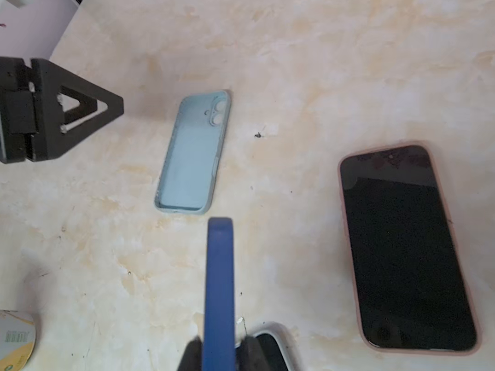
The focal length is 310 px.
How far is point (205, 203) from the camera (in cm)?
34.3
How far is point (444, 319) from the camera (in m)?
0.21
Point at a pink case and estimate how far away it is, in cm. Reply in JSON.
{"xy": [410, 251], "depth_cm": 23.4}
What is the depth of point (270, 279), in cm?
28.2
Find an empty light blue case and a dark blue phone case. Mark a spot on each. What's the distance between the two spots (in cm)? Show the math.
Empty light blue case: at (194, 152), depth ~ 38.0 cm
Dark blue phone case: at (219, 280), depth ~ 7.9 cm
Difference in the image plane ~ 6.3 cm
Depth difference = 38.0 - 7.9 = 30.1 cm
Total distance = sqrt(difference in the image plane**2 + depth difference**2) = sqrt(6.3**2 + 30.1**2) = 30.8 cm
